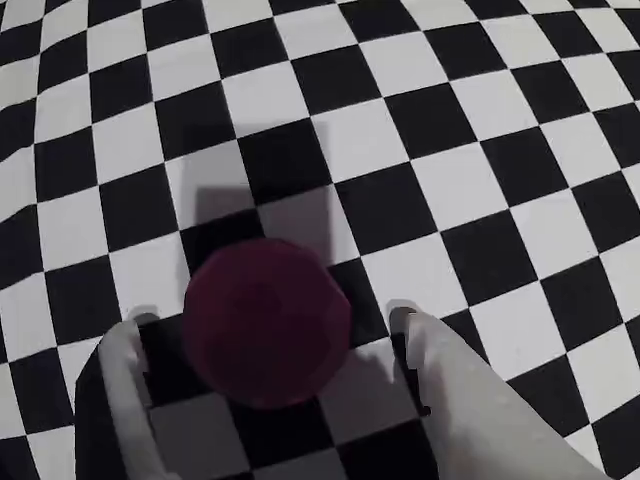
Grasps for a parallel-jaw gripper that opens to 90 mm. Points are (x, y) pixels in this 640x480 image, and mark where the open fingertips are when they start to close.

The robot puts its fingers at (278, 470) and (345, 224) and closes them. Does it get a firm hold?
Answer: Yes

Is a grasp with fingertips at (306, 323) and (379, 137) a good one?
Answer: No

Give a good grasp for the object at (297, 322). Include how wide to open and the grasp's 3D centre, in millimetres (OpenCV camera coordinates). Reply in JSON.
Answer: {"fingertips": [[165, 396], [380, 271]], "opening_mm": 56, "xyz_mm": [-19, 22, 116]}

